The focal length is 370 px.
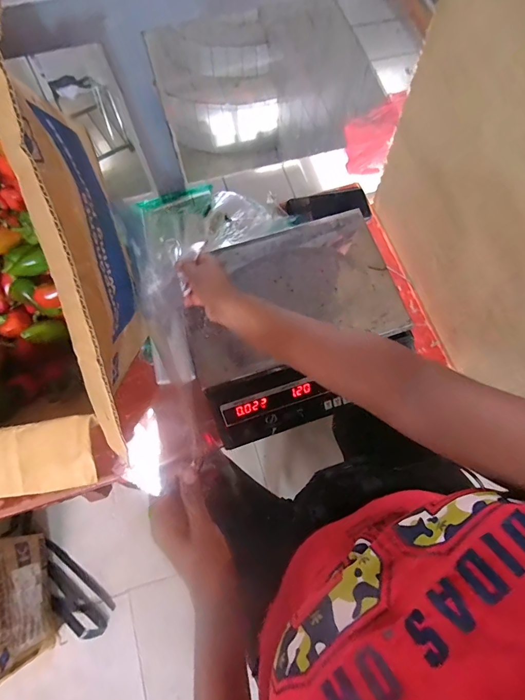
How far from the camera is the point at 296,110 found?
8.178 ft

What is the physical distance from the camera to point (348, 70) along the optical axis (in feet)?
5.708

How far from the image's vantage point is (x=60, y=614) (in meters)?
0.923

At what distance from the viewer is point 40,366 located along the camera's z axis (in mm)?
544

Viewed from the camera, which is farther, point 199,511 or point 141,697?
point 141,697

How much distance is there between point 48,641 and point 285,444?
2.362ft

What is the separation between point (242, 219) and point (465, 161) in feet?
1.342

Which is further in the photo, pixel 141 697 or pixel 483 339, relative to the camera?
pixel 141 697

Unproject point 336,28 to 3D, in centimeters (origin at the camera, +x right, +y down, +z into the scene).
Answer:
(34.2, -148.1, 171.0)

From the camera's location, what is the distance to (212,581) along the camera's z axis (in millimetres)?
339

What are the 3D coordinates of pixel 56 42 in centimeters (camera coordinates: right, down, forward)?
(-25.6, -38.2, 46.2)

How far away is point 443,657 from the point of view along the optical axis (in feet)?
0.668

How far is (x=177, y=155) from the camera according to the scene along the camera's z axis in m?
0.672

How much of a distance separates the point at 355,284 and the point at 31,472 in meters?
0.499

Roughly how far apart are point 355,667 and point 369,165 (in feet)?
4.499

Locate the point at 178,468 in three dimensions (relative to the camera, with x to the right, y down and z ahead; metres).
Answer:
(-0.084, 0.118, 0.370)

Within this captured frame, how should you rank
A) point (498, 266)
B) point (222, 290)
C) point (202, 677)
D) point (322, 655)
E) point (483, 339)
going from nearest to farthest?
point (322, 655) → point (202, 677) → point (222, 290) → point (498, 266) → point (483, 339)

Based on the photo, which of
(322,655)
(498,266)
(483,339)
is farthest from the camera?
(483,339)

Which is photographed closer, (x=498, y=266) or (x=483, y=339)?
(x=498, y=266)

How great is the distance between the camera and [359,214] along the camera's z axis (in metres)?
0.631

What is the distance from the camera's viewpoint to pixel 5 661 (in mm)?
727

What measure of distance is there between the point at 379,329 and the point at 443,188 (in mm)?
228

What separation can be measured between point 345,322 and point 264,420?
20.2 centimetres
